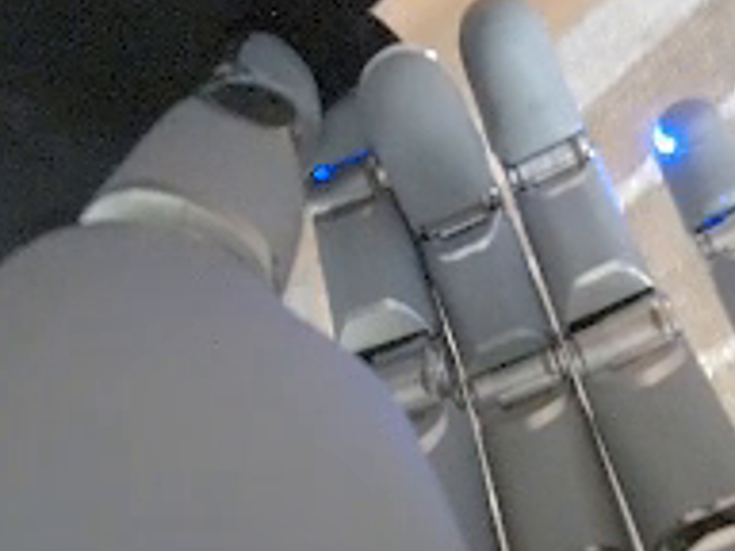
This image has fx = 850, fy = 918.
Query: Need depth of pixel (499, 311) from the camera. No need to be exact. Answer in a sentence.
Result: Pixel (499, 311) sits about 5 inches away.
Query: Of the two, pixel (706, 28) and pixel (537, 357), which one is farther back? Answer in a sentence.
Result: The more distant is pixel (706, 28).
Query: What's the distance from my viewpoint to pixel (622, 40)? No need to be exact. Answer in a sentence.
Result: I'd say 21 inches.
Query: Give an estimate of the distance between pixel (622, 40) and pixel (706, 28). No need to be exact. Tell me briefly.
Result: About 2 inches apart.
